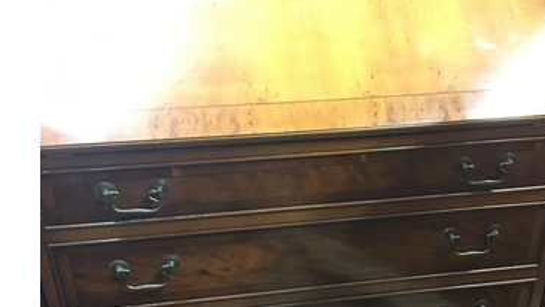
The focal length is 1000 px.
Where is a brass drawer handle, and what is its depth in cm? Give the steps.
Pixel: (152, 197)
Endpoints: (96, 195), (166, 195)
Size in pixels = 166 - 96 = 70 px
Real size ≈ 10.2 cm
Distance = focal length · real size / size in pixels = 1000 · 10.2 / 70 = 145.7 cm
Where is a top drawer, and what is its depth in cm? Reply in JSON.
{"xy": [297, 182], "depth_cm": 150.7}
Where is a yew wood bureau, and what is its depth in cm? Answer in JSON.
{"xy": [303, 192], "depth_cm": 151.8}
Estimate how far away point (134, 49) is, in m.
1.484
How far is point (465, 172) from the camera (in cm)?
156.4
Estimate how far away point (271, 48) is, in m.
1.514
